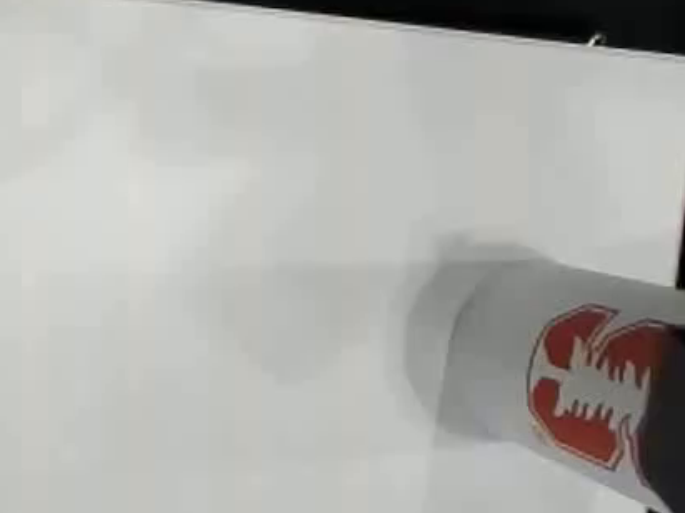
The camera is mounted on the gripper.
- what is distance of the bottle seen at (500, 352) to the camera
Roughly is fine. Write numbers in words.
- Fifty-nine centimetres.
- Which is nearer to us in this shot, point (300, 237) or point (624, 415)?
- Point (624, 415).
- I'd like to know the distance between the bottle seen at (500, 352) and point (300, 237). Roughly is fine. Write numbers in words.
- Eleven centimetres.
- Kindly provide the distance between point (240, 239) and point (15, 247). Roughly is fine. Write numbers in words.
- Eleven centimetres.
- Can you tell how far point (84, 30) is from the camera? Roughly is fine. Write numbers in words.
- Fifty-three centimetres.
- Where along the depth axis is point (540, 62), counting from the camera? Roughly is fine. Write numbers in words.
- Sixty-three centimetres.
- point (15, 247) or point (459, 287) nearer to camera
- Point (15, 247).
